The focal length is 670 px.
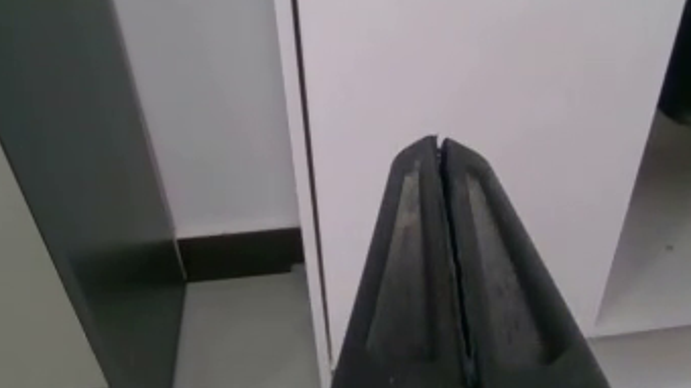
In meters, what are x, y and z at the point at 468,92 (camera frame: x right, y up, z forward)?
(0.078, 0.064, 0.423)

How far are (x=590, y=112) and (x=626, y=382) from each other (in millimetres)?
382

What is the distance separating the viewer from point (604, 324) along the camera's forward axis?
2.020ft

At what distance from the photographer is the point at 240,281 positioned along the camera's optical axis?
86.0 cm

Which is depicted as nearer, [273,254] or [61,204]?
[61,204]

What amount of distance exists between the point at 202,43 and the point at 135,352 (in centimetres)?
30.2

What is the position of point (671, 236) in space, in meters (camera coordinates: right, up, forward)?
(0.342, -0.045, 0.689)

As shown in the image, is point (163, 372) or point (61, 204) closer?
point (61, 204)

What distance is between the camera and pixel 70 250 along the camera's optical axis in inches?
19.47

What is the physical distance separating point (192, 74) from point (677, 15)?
1.532 feet

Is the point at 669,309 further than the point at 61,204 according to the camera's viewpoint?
Yes

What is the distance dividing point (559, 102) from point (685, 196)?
0.381 meters

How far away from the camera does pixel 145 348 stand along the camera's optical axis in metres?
0.665

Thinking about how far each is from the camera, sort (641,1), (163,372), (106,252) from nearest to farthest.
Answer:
1. (641,1)
2. (106,252)
3. (163,372)

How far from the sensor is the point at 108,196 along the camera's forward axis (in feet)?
1.927

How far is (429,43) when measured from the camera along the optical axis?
39.7 centimetres

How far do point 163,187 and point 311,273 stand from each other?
32.2 centimetres

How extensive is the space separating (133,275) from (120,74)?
0.620 ft

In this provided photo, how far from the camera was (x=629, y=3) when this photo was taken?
0.396 metres

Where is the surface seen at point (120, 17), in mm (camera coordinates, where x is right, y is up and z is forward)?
(-213, 168, 655)

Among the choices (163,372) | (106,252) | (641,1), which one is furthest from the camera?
(163,372)

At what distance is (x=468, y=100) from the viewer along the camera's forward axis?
0.427 m

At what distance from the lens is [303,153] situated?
435mm
